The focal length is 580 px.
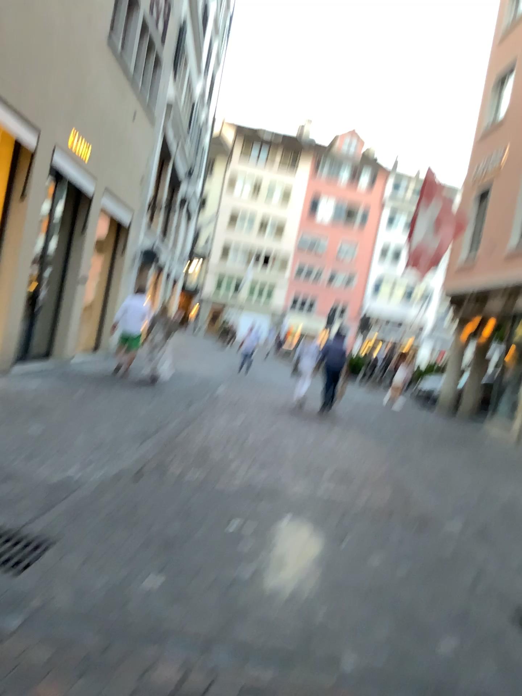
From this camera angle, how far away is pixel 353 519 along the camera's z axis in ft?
11.1

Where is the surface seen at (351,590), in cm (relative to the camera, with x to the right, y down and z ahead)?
(42, 115, 266)

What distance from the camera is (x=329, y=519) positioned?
3.37 metres

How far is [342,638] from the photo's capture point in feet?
7.57

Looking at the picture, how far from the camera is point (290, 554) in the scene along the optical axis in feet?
9.68

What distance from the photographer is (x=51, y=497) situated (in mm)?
3461

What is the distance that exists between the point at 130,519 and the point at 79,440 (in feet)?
4.34

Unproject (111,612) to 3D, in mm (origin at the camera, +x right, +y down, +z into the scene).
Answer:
(-581, 1060, 2256)

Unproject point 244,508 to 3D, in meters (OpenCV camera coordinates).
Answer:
(-0.09, 1.00, 3.44)

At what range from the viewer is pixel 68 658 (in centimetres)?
234

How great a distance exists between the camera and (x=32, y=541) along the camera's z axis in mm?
2902

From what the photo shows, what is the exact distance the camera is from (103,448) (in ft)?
13.9

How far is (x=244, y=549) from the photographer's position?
2.95 m

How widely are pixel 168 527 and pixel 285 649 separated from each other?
1060 millimetres
